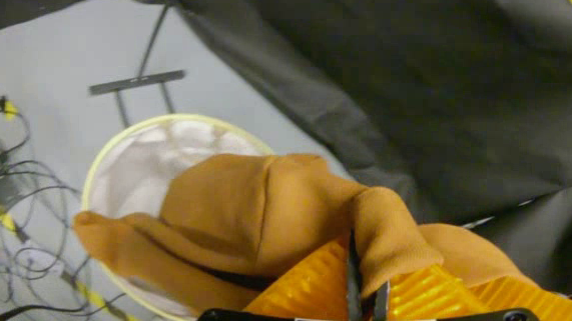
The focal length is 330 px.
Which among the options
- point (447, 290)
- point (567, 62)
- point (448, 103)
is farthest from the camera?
point (448, 103)

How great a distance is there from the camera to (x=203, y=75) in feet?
2.977

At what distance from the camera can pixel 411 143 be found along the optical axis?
95.9cm

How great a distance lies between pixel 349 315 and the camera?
87mm

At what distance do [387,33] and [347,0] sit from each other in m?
0.144

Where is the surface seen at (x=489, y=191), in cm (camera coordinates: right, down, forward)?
(63.1, 14.3, 87.4)

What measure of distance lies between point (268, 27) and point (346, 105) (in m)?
0.367

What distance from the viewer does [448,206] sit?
990mm

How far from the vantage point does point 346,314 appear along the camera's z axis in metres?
0.090

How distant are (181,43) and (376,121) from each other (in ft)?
2.215

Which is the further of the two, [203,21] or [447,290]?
[203,21]

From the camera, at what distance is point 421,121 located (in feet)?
2.899

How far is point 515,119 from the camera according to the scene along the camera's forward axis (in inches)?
28.32

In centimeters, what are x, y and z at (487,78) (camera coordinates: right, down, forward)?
(51.2, -22.6, 67.5)

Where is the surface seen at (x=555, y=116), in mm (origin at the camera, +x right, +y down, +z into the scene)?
(723, -101, 639)

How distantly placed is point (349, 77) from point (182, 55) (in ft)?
1.683

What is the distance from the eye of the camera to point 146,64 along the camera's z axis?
0.826 metres

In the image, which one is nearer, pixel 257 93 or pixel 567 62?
pixel 567 62

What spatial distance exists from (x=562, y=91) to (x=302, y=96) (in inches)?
30.16

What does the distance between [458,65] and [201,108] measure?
2.313 feet

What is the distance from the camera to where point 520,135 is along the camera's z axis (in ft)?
2.411

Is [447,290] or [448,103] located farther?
[448,103]

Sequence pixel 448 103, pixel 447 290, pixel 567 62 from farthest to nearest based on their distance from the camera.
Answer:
pixel 448 103, pixel 567 62, pixel 447 290
